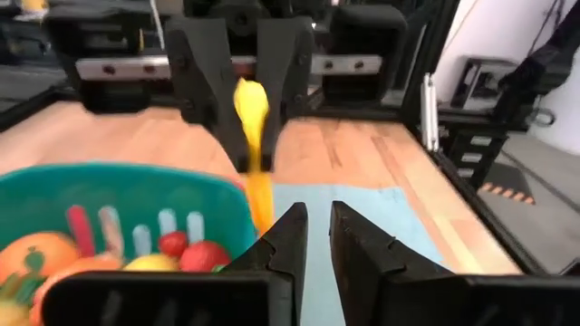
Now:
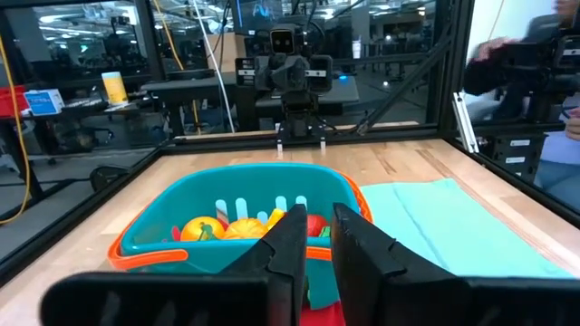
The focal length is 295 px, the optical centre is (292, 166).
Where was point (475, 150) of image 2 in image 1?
[434, 147]
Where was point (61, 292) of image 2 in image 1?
on the gripper
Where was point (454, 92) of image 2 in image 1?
[426, 73]
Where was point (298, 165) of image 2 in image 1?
[192, 173]
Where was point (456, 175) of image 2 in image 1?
[408, 180]
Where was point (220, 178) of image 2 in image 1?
[71, 180]
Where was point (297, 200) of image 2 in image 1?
[190, 217]
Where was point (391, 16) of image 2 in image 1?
out of view
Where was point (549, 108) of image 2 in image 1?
[519, 107]
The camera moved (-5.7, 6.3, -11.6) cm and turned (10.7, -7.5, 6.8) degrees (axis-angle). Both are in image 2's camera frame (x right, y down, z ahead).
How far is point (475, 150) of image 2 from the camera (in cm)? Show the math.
In image 1: (434, 147)
Lens distortion: small
With the camera's turn undone = (434, 147) rotated by (-10.7, 7.5, -6.8) degrees = (485, 182)
Shift in y = 182 − 150 = 32 px
Pixels from centre = 182 − 166 = 16 px
Depth = (focal length × move down − pixels from centre × move ahead) ÷ shift = (295 × 6.3 − 16 × (-11.6)) ÷ 32 = (1858.5 − (-185.6)) ÷ 32 = 2044.1 ÷ 32 = 63.9 cm
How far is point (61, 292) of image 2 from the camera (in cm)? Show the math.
In image 1: it moves with the camera, so can't triangulate
Depth by eye ≈ 3.5 cm
